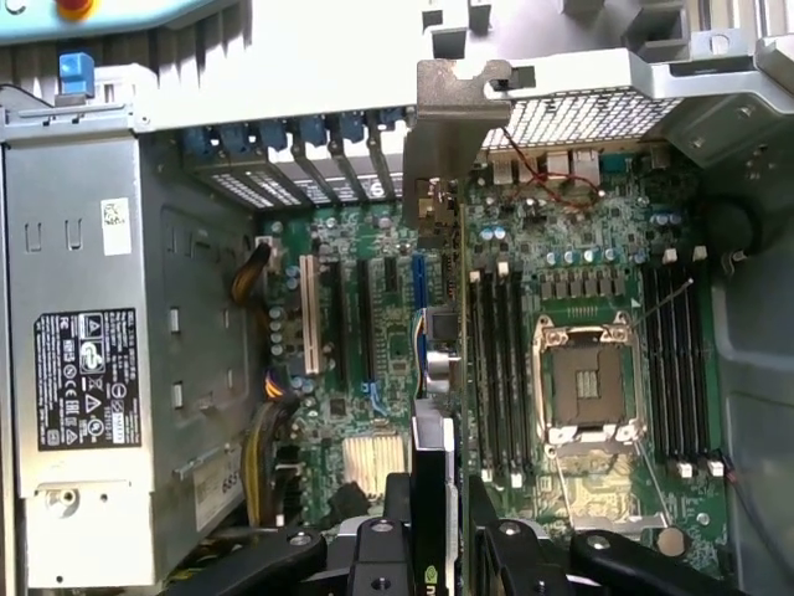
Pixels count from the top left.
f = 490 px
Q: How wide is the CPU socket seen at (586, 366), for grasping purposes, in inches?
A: 3.0 in
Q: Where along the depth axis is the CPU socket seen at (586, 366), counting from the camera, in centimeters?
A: 35.0 cm
